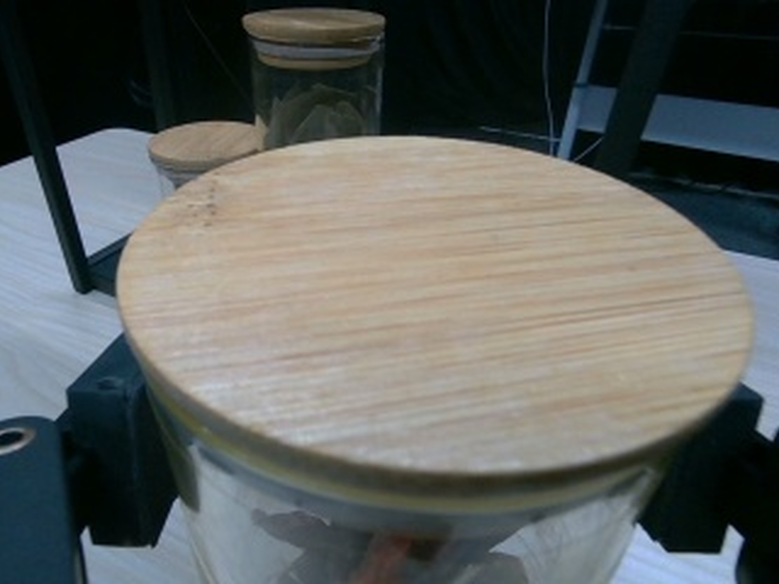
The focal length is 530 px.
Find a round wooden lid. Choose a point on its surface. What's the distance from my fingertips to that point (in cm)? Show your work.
Where the fingertips would meet: at (379, 322), depth ≈ 11.2 cm
Round wooden lid: at (432, 302), depth ≈ 6.3 cm
Forward = object depth - fingertip depth = 6.3 - 11.2 = -4.9 cm
Right of the fingertips ≈ 0.2 cm
Down from the fingertips ≈ -0.5 cm
Distance = √(forward² + right² + down²) = √((-4.9)² + 0.2² + (-0.5)²) = 4.9 cm
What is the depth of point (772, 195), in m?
1.846
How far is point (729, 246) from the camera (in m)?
1.636
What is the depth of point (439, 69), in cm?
210.8
